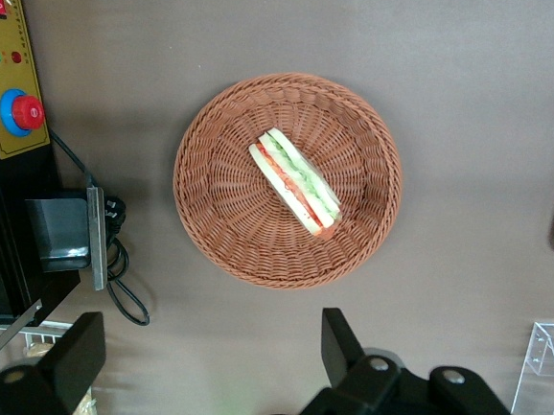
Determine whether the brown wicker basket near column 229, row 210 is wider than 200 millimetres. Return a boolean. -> true
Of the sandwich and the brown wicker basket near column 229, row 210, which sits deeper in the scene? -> Probably the brown wicker basket.
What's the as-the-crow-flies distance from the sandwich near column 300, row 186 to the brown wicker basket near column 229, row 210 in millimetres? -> Approximately 143 millimetres.
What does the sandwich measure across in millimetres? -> My estimate is 52 millimetres.
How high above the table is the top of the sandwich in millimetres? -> It reaches 129 millimetres.
